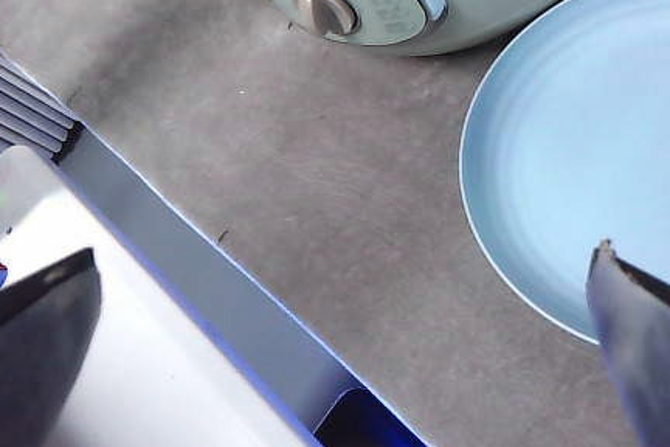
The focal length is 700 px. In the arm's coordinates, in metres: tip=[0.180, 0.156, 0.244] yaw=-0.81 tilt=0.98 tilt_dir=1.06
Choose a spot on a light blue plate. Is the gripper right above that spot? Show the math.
Light blue plate: pixel (653, 118)
Spot straight below the gripper: (550, 441)
Offset right in the image ~ 0.075 m
Offset up in the image ~ 0.145 m
Image right, in the arm's axes = (cos(yaw), sin(yaw)) = (cos(-0.81), sin(-0.81)) = (0.689, -0.724)
Image up, in the arm's axes = (-sin(yaw), cos(yaw)) = (0.724, 0.689)
Move = offset right * image right + offset up * image up = 0.075 * (0.689, -0.724) + 0.145 * (0.724, 0.689) = (0.157, 0.046) m
New position = tip + move = (0.180, 0.156) + (0.157, 0.046) = (0.337, 0.202) m
Distance to move = sqrt(0.157**2 + 0.046**2) = 0.164 m
Lined up (within 0.02 m)? 0.164 >= 0.02, so no
